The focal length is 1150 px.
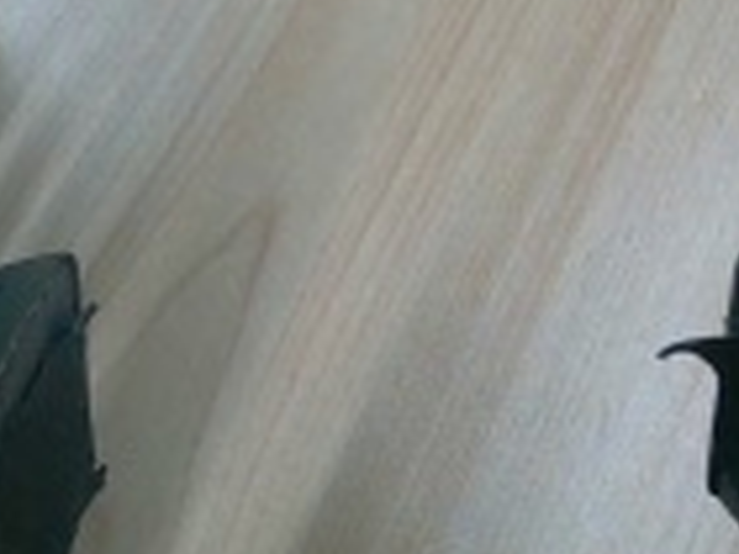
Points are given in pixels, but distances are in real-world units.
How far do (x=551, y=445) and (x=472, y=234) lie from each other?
0.033m

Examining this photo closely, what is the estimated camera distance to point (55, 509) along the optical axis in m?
0.092

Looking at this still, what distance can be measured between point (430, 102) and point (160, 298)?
2.01 inches

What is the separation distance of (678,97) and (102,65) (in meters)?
0.089

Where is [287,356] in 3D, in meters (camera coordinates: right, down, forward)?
(-0.012, 0.011, 0.162)

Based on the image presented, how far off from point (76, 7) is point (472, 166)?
64mm

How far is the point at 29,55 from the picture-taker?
17.1cm

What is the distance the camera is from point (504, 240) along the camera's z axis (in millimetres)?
172

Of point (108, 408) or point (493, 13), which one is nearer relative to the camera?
point (108, 408)

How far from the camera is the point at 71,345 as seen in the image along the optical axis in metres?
0.097

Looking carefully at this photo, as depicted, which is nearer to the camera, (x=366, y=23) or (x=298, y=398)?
(x=298, y=398)

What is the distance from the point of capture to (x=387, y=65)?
0.586 feet

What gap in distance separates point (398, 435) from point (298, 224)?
3.4 cm

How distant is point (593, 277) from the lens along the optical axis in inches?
6.78

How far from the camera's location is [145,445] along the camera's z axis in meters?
0.155

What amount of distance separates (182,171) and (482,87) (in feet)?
0.158

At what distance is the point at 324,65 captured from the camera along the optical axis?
17.7 centimetres

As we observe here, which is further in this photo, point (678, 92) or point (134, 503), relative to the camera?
point (678, 92)

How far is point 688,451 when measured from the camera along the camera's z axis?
0.166 meters

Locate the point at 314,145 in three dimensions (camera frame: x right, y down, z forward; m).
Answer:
(-0.008, -0.019, 0.173)

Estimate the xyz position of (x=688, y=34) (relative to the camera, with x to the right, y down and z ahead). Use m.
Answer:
(0.051, -0.039, 0.188)
